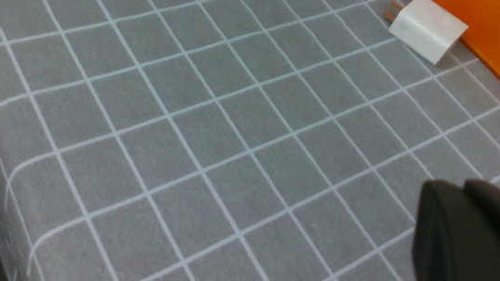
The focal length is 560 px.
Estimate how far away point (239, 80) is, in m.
0.44
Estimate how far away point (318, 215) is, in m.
0.38
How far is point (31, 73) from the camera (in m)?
0.39
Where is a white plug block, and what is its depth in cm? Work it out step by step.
Location: (424, 26)
Opposite edges: (401, 9), (451, 45)
Apparent size = √((451 - 401)² + (45 - 9)²) = 62 px
True size ≈ 5.3 cm
Depth = focal length · true size / apparent size = 560 · 5.3 / 62 = 47.9 cm
